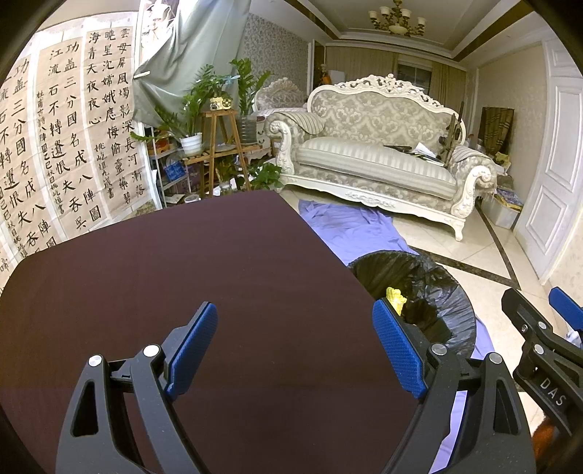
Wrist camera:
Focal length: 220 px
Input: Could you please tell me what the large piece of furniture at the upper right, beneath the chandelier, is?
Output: An ornate patterned sofa
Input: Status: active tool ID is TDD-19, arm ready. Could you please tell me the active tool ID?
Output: TDD-19
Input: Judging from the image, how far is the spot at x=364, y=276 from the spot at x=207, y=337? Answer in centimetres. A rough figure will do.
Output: Approximately 38 centimeters
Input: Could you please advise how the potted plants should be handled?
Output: Hold the pot, keep it upright
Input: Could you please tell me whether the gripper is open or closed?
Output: The gripper is open.
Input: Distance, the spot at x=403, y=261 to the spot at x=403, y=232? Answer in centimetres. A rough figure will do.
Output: Approximately 121 centimeters
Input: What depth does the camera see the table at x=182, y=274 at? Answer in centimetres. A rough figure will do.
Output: Approximately 27 centimeters
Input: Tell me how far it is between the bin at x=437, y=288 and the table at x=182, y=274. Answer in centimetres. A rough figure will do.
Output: Approximately 46 centimeters
